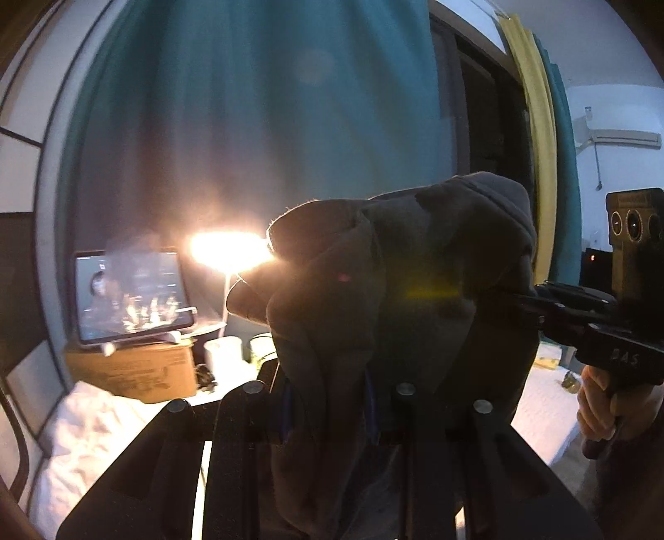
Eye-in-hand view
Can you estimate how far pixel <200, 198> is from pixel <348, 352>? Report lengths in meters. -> 0.483
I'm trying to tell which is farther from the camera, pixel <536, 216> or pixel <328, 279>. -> pixel <536, 216>
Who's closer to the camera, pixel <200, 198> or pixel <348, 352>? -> pixel <348, 352>
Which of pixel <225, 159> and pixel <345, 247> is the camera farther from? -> pixel <225, 159>
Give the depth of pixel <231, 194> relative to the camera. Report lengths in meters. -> 0.474
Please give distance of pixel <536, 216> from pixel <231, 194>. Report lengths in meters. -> 1.191
